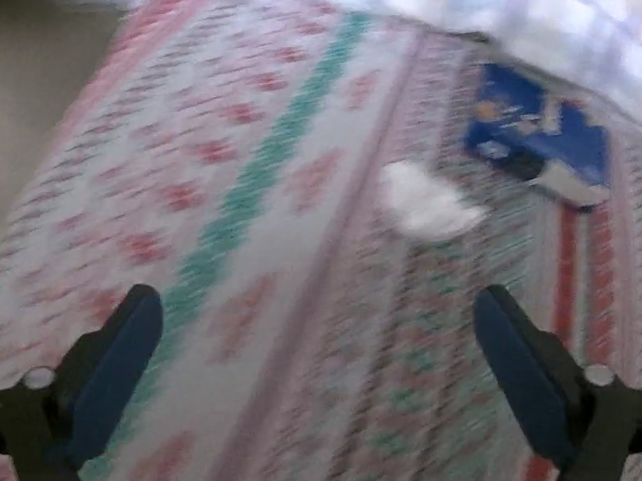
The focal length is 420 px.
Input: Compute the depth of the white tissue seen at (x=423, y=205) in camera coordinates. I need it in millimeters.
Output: Roughly 171 mm.
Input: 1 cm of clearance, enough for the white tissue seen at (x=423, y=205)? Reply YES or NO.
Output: NO
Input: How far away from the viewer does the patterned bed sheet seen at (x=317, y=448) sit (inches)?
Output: Its depth is about 4.8 in.
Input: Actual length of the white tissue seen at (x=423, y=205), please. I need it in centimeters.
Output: About 4.3 cm.
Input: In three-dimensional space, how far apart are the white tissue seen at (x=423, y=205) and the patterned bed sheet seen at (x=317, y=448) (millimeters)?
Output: I get 104 mm.
